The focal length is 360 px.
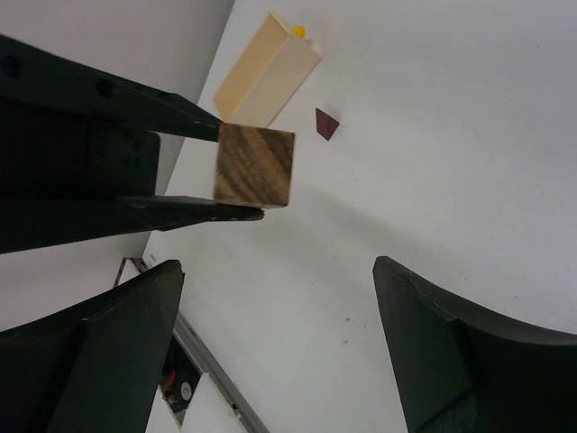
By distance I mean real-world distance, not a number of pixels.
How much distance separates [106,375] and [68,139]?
0.409 feet

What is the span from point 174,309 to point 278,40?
1.659 feet

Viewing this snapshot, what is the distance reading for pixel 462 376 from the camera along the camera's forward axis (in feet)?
0.235

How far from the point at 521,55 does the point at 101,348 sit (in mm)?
420

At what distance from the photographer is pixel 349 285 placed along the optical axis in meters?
0.438

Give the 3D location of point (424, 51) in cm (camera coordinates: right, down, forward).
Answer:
(15.7, -19.6, 41.5)

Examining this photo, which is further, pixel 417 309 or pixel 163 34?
pixel 163 34

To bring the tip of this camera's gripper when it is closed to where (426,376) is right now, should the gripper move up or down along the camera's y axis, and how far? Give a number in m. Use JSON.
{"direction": "down", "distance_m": 0.022}

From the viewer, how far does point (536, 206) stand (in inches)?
12.50

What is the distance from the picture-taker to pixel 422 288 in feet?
0.340

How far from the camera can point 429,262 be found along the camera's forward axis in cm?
37.6

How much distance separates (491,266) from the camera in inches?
13.22

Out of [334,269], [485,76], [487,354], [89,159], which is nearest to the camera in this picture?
[487,354]

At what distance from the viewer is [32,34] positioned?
598mm

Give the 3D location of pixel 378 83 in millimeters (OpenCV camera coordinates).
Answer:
(112, -173, 452)

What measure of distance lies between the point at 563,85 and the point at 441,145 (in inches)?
4.48

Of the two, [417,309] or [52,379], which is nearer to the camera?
[52,379]

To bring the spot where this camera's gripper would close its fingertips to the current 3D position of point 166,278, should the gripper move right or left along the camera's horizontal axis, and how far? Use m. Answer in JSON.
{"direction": "left", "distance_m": 0.040}

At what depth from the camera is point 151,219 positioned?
6.77 inches

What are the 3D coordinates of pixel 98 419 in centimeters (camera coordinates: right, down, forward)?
(-4.6, 4.8, 8.4)

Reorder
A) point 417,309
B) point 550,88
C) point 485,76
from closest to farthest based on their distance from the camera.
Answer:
point 417,309, point 550,88, point 485,76

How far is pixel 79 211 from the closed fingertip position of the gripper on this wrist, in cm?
9.1

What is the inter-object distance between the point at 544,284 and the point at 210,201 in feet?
0.968

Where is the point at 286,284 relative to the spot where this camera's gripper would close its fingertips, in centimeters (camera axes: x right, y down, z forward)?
(0.0, 7.4, 36.0)

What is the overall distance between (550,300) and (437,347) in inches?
11.40

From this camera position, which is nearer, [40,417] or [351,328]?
[40,417]

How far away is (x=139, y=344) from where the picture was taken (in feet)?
0.348
